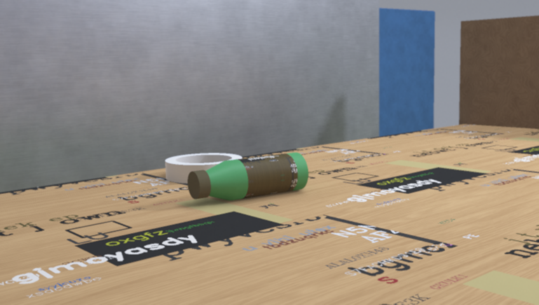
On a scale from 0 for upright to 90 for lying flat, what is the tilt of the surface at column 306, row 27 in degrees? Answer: 0
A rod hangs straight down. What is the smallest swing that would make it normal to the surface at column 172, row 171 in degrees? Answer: 90
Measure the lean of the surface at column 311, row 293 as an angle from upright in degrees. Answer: 90
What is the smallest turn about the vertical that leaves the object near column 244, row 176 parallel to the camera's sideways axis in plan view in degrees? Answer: 33
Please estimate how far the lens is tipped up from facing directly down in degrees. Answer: 82
